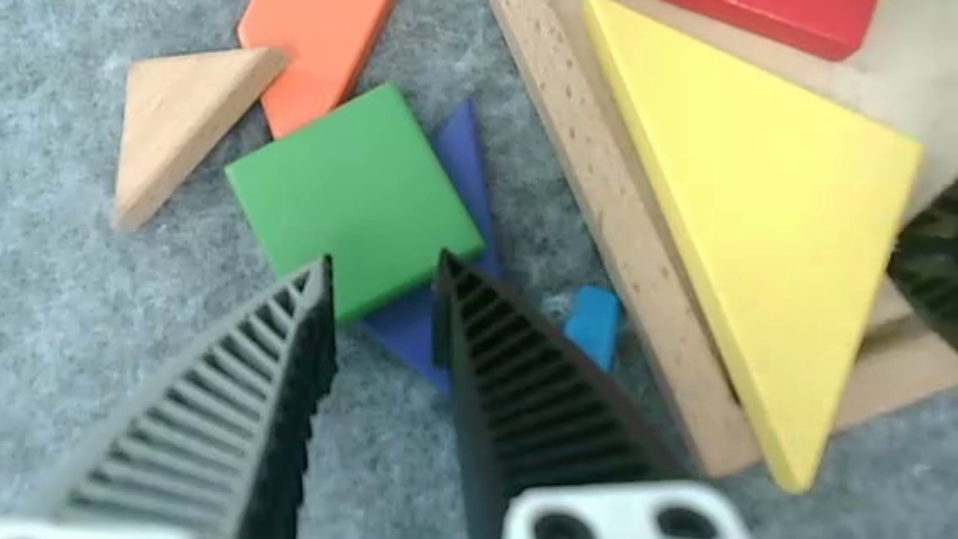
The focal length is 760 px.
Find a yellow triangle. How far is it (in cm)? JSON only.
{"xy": [739, 201], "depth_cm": 13.8}
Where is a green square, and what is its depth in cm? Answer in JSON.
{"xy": [357, 195], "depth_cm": 13.6}
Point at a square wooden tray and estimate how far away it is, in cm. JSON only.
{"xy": [551, 85], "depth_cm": 14.9}
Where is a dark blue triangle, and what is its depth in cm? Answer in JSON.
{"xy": [460, 159], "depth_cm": 14.6}
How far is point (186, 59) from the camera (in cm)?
15.6
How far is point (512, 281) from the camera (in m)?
0.150
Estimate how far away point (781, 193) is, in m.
0.138
